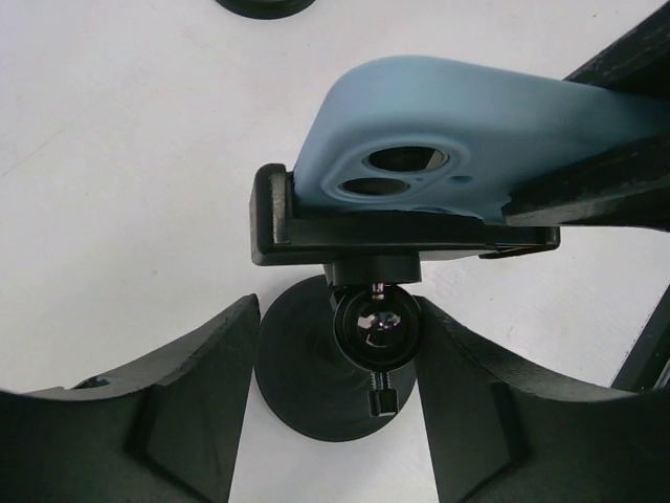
<question>Determine whether the point at [513, 359] is located at a distance greater than 40 millimetres from the camera. (yes/no)</question>
<answer>yes</answer>
<question>From the point at [155, 375], how far is the point at [513, 359] in millimeters?</question>
<answer>74 millimetres</answer>
<question>I'm trying to tell which is farther from the camera, the point at [155, 375] or the point at [26, 57].</question>
<answer>the point at [26, 57]</answer>
<question>Does the point at [617, 357] lie beyond 200 millimetres of the camera? (yes/no)</question>
<answer>yes</answer>
<question>Is the point at [385, 371] more than 50 millimetres from where the picture was taken? (yes/no)</question>
<answer>yes</answer>
<question>Tell me the distance from the camera to the point at [611, 249]. Use millimeters.</question>
<answer>329 millimetres</answer>
<question>Estimate the distance between the camera and the point at [408, 218]. Use millimeters.</question>
<answer>113 millimetres</answer>
<question>What is the Euclidean distance between the point at [26, 57] and the point at [385, 371] in millimeters?</question>
<answer>400 millimetres</answer>
